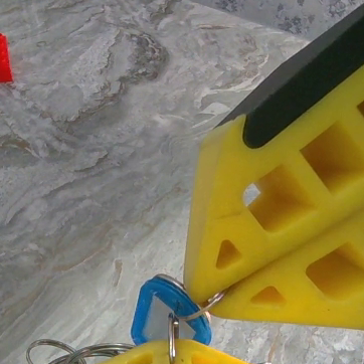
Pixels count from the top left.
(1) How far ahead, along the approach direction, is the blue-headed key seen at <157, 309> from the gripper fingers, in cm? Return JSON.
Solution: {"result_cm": 1.2}
